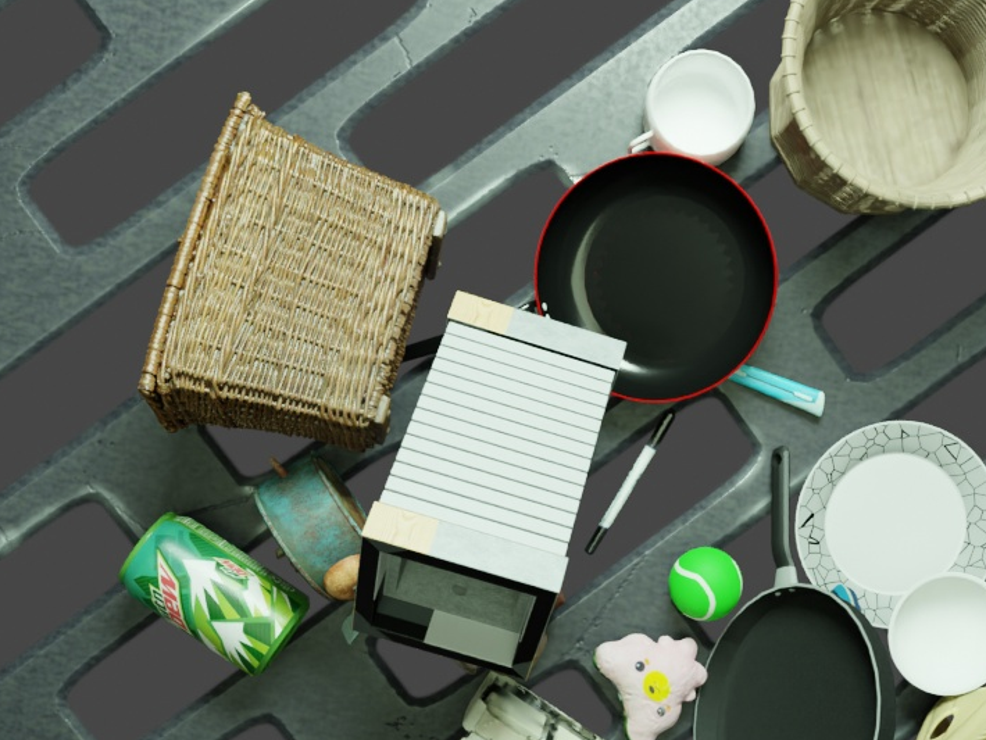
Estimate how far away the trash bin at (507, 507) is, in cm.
101.6
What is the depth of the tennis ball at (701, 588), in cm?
113.3
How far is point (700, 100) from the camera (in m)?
1.067
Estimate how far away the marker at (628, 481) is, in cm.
115.0
